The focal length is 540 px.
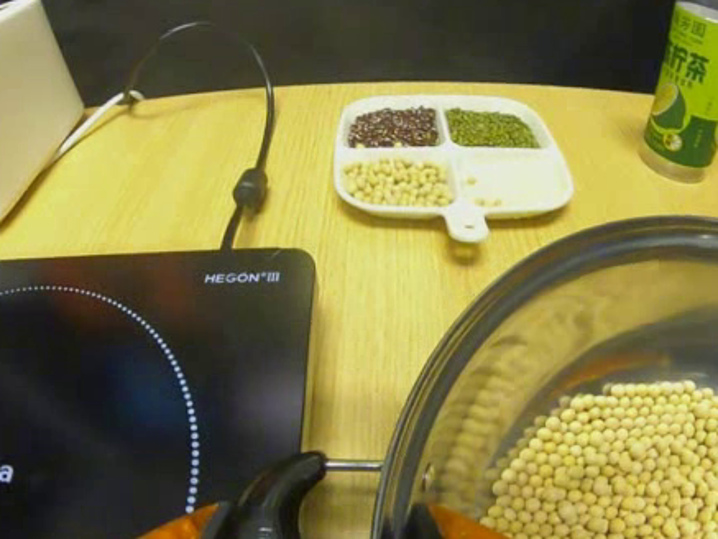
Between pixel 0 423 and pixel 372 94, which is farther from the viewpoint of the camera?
pixel 372 94

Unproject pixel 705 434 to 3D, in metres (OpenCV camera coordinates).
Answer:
(0.156, 0.081, 0.187)

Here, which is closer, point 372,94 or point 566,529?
point 566,529

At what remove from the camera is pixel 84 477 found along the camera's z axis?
150 mm

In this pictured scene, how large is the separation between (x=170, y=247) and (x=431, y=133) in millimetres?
203

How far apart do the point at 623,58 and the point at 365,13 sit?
307 millimetres

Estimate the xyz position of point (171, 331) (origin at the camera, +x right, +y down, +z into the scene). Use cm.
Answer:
(-7.5, 2.8, 20.0)

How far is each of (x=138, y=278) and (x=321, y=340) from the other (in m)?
0.093

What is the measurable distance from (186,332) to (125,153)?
27.4 cm

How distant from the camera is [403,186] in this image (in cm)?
32.2

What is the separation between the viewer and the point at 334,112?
1.387 feet

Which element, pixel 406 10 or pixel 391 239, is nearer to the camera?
pixel 391 239

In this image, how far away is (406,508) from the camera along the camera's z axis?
0.416 feet

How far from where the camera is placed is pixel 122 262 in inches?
9.16

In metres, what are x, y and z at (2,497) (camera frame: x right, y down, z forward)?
(-0.127, 0.092, 0.139)

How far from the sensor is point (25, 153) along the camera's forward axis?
0.353m

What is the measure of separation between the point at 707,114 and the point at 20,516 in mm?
456

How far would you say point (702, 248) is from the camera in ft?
0.613

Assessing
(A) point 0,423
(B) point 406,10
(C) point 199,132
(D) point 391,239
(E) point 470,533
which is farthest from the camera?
(B) point 406,10

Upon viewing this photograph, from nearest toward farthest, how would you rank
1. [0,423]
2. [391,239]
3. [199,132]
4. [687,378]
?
[0,423] < [687,378] < [391,239] < [199,132]

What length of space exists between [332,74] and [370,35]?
0.216 feet

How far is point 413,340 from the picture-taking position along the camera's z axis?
251mm

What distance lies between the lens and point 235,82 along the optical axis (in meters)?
0.534
